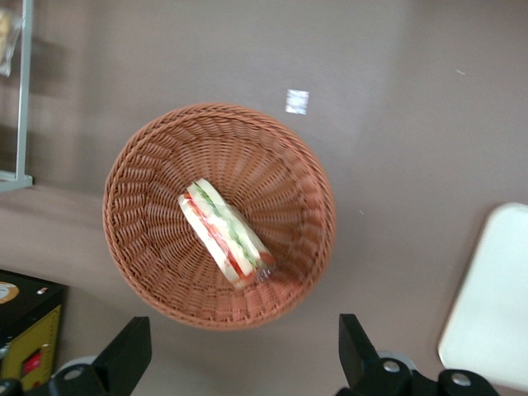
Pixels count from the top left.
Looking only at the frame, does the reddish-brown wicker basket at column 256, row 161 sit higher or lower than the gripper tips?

higher

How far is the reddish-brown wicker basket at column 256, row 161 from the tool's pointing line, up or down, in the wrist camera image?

6.3 centimetres up

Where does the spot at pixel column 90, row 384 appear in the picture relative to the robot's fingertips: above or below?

below

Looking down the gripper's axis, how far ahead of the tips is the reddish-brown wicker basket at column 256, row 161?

27.9 centimetres

